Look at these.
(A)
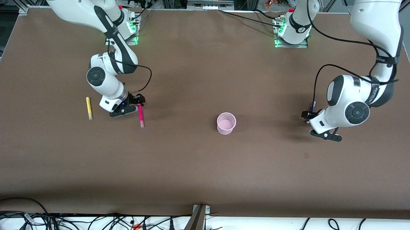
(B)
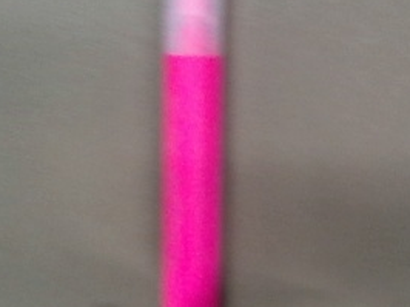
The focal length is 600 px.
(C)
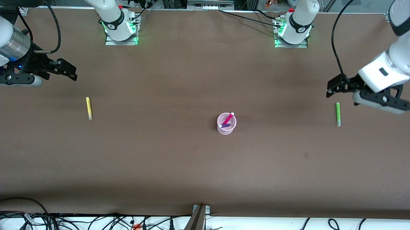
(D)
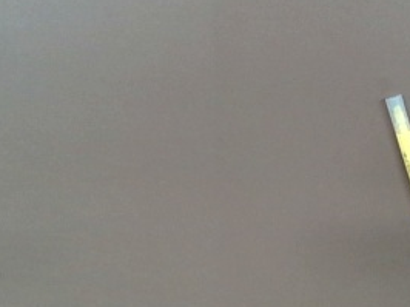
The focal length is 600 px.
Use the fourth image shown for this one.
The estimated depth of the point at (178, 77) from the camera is 22 inches.
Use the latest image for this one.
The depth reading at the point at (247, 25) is 22 inches.
